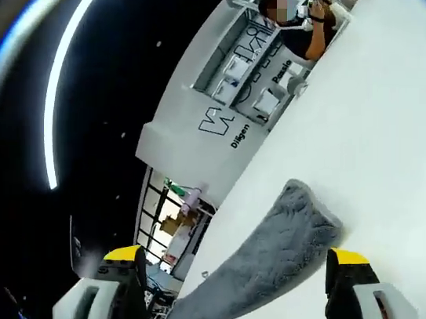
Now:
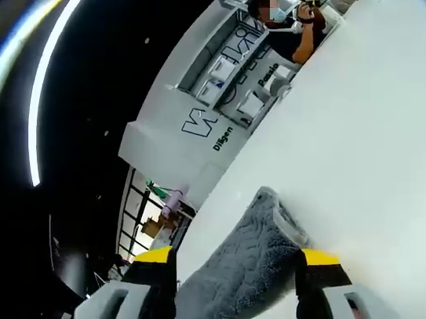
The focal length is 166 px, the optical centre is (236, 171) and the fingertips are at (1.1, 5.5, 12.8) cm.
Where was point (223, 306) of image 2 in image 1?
[261, 284]
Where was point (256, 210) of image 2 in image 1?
[286, 200]
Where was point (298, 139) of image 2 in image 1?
[320, 135]
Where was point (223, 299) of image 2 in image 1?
[261, 279]
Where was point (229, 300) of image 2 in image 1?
[267, 279]
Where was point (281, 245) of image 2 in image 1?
[322, 225]
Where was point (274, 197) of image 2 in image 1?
[303, 187]
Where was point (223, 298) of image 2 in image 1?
[260, 277]
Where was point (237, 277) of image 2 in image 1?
[273, 258]
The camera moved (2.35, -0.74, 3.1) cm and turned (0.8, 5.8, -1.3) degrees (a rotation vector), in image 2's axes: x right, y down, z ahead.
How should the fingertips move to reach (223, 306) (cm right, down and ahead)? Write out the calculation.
Same point in image 1: (261, 284)
Lens distortion: too large to triangulate
Depth ~ 13.8 cm
Right of the camera ~ -1.5 cm
Down from the camera ~ 14.8 cm
Offset = (right, down, depth) - fingertips = (-1.5, 14.8, 13.8) - (1.1, 5.5, 12.8) = (-2.6, 9.3, 1.0) cm
Between the fingers? no
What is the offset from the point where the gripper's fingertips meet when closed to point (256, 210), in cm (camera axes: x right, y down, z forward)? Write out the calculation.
Same point in image 1: (286, 200)
Lens distortion: too large to triangulate
Depth ~ 22.2 cm
Right of the camera ~ 2.8 cm
Down from the camera ~ 5.3 cm
Offset = (right, down, depth) - fingertips = (2.8, 5.3, 22.2) - (1.1, 5.5, 12.8) = (1.7, -0.2, 9.4) cm
Between the fingers? no
